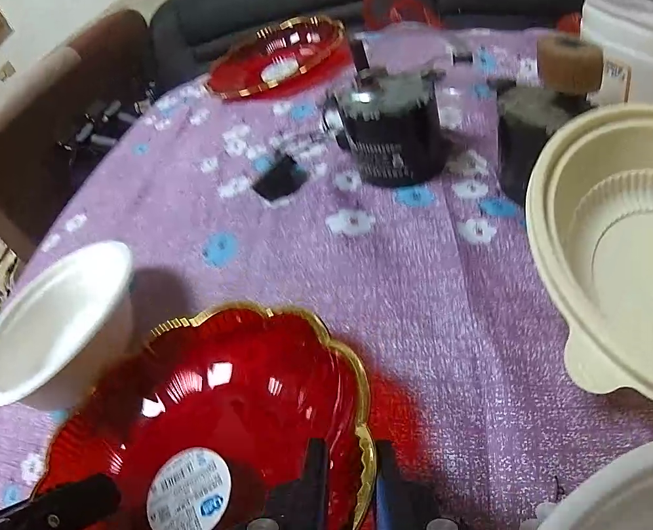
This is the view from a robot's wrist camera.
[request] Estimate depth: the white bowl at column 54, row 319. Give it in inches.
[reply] 9.4
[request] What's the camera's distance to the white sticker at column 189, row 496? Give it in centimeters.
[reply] 13.7
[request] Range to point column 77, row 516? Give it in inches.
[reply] 4.2
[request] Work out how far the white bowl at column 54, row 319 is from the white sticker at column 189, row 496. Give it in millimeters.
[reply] 182
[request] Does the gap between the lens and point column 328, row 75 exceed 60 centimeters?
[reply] No
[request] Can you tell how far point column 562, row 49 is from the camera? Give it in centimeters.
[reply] 14.5
